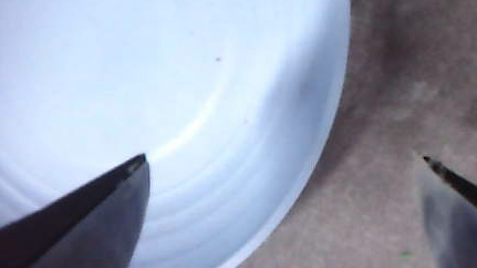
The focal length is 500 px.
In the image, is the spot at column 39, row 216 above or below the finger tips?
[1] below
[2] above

[1] below

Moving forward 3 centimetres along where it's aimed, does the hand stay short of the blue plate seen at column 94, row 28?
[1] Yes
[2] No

[1] Yes

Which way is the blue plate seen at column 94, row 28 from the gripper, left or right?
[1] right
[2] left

[2] left

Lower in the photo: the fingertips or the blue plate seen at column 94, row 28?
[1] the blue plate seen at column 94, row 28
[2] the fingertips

[2] the fingertips

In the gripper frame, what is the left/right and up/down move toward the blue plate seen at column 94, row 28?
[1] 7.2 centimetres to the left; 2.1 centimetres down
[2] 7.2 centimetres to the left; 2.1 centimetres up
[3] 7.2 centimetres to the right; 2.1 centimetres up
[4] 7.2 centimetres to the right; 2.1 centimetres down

[2] 7.2 centimetres to the left; 2.1 centimetres up

